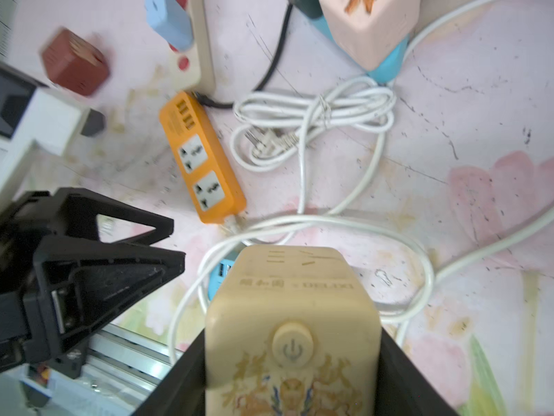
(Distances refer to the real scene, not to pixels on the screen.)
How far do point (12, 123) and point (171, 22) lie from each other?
0.204 metres

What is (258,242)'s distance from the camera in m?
0.274

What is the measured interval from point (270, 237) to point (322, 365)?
0.658ft

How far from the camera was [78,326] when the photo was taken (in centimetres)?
14.6

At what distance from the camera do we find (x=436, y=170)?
0.730 ft

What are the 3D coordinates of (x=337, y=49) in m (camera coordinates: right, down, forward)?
(0.070, -0.172, 0.263)

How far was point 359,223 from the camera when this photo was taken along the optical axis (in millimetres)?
237

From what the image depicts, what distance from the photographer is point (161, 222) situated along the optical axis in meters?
0.226

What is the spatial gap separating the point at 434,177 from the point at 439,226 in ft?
0.150

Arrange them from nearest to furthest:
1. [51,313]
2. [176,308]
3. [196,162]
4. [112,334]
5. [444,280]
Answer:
1. [51,313]
2. [444,280]
3. [196,162]
4. [176,308]
5. [112,334]

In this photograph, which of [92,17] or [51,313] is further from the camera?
[92,17]

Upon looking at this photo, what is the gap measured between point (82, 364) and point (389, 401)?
1.457 ft

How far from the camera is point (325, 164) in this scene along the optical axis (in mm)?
259

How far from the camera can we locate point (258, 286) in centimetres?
7.9

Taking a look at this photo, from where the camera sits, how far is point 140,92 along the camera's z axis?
359mm

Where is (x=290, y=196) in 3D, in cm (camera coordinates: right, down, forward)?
(1.7, -1.3, 27.0)

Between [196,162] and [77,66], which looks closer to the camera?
[196,162]

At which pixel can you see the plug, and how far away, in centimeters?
(277, 144), 25.5 centimeters
